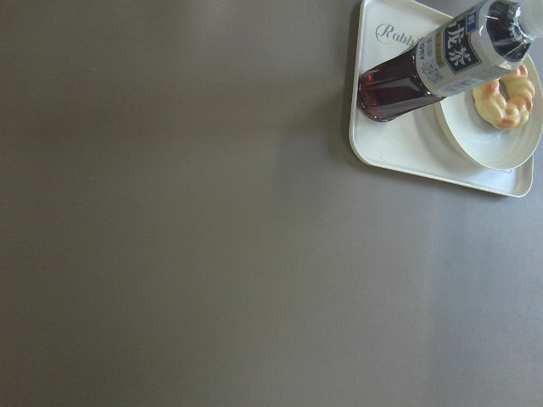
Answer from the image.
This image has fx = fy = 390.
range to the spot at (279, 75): 439 mm
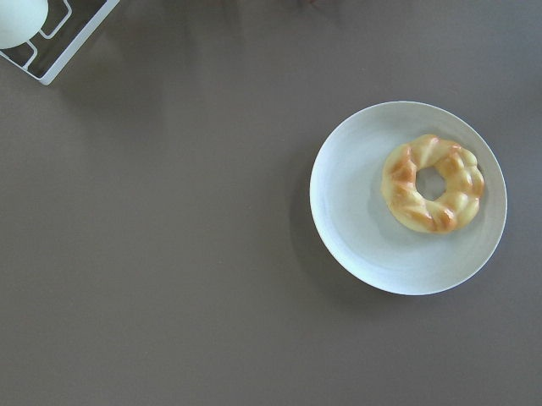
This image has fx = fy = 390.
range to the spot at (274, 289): 404 mm
